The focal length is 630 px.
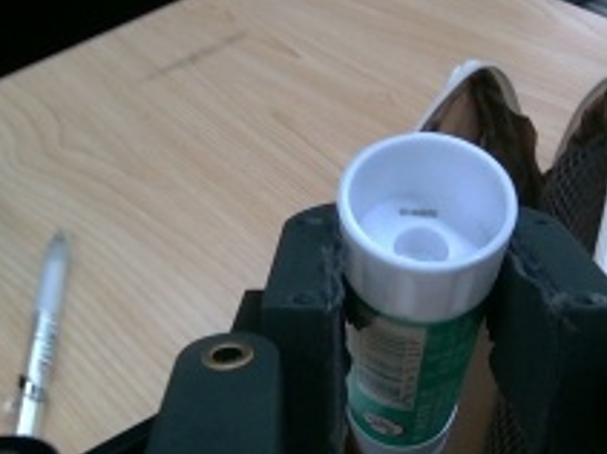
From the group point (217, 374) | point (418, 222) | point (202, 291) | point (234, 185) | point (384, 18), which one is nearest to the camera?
point (217, 374)

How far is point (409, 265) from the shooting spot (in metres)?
0.081

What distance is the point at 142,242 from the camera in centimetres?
32.9

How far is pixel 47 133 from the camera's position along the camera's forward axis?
1.297ft

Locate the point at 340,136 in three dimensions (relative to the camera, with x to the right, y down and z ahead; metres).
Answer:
(0.023, -0.054, 0.374)

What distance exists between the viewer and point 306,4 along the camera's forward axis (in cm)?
48.3

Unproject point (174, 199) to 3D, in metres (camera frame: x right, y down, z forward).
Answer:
(-0.069, -0.015, 0.348)

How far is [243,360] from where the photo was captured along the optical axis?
0.071 metres

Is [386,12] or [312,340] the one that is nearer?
[312,340]

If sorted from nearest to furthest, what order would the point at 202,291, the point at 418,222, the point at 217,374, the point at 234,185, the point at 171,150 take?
the point at 217,374 → the point at 418,222 → the point at 202,291 → the point at 234,185 → the point at 171,150

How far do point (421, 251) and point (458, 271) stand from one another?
1.8 cm

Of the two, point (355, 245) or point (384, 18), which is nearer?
point (355, 245)

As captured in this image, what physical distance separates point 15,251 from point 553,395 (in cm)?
31.2

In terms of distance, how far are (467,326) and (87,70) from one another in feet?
1.332

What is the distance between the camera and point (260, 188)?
349 millimetres

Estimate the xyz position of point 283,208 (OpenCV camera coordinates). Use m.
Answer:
(-0.010, -0.010, 0.337)

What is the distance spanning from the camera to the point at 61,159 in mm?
378

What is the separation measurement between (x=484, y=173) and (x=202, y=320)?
0.221 meters

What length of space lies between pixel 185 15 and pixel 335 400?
45.2cm

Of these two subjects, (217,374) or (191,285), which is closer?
(217,374)

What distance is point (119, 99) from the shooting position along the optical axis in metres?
0.415

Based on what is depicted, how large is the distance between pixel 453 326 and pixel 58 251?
26.6 centimetres

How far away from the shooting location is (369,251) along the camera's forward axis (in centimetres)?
8.3
